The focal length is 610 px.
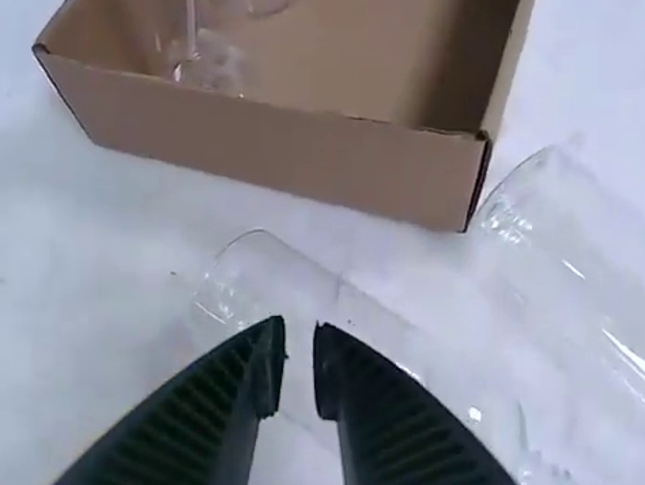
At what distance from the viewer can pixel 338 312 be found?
0.213m

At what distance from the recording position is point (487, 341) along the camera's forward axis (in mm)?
204

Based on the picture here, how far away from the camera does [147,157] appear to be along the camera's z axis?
9.82 inches

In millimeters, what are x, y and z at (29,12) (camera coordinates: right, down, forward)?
(-145, -113, 310)

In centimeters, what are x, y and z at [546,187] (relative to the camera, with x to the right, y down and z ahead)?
(8.5, -2.1, 23.6)

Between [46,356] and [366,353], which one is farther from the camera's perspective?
[46,356]

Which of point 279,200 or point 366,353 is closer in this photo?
point 366,353

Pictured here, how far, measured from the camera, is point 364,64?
0.894ft

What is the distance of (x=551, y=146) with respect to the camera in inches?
9.70

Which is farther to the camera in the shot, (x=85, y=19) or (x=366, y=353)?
(x=85, y=19)

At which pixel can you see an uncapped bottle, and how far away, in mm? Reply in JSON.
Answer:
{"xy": [272, 278], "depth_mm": 221}

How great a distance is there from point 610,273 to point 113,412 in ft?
0.576

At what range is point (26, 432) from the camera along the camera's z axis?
19.8cm

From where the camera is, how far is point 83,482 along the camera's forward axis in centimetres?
8.8

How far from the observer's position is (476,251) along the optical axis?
0.730 feet

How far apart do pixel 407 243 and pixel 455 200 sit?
0.030 meters

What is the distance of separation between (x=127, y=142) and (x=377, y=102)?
10.3 centimetres

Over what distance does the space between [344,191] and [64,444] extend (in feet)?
0.413
